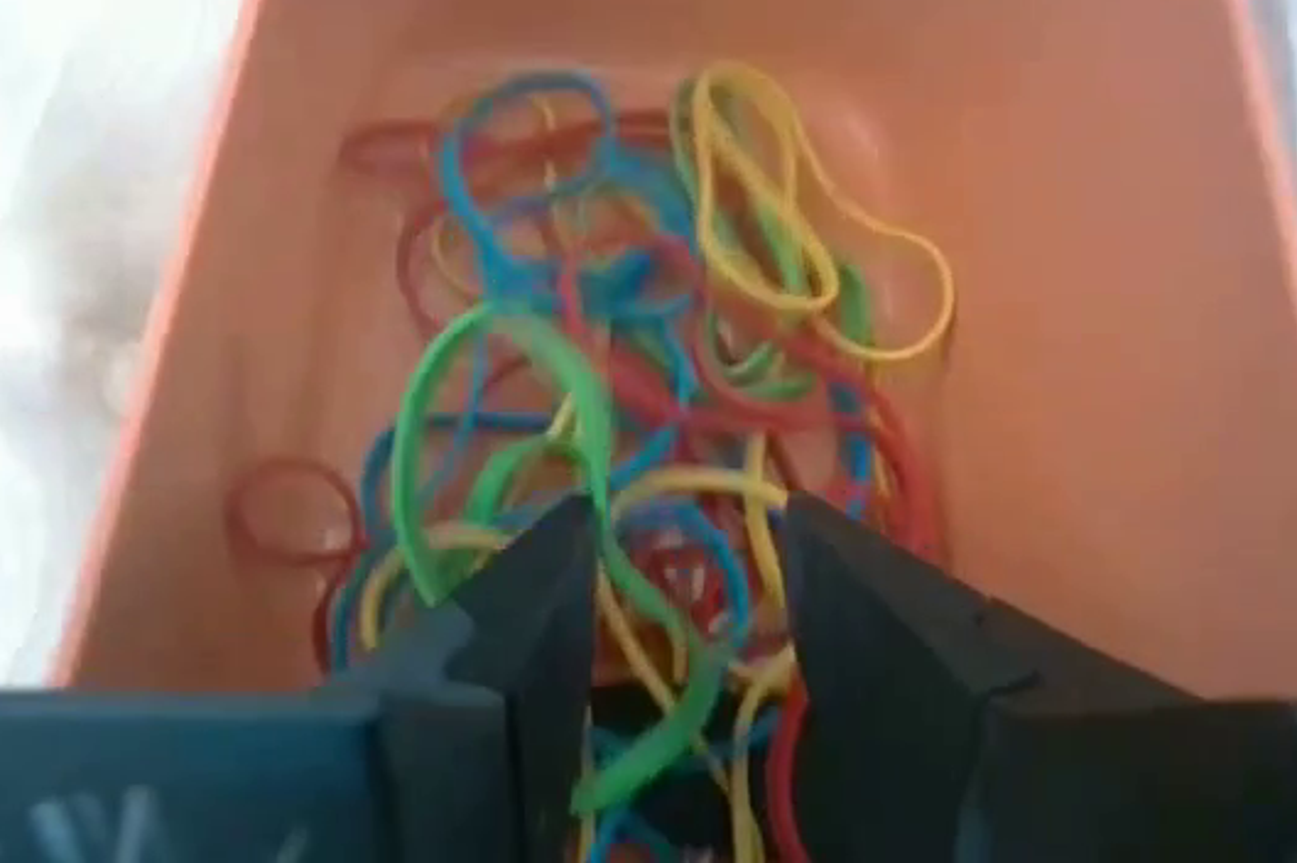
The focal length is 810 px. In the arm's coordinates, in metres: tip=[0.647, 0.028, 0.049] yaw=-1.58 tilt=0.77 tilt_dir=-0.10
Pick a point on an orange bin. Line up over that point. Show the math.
Orange bin: at (1038, 111)
Going straight down, the gripper lands at: (657, 606)
Error right in the image ≈ 0.061 m
Error up in the image ≈ 0.077 m
Image right, in the arm's axes = (cos(yaw), sin(yaw)) = (cos(-1.58), sin(-1.58)) = (-0.009, -1.000)
Image up, in the arm's axes = (-sin(yaw), cos(yaw)) = (1.000, -0.009)
Move = error right × image right + error up × image up = 0.061 × (-0.009, -1.000) + 0.077 × (1.000, -0.009) = (0.076, -0.062) m
Target = tip + move = (0.647, 0.028) + (0.076, -0.062) = (0.723, -0.034) m
Distance to move = √(0.076² + (-0.062)²) = 0.098 m
Lined up before the move (within 0.02 m)? 0.098 ≥ 0.02, so no
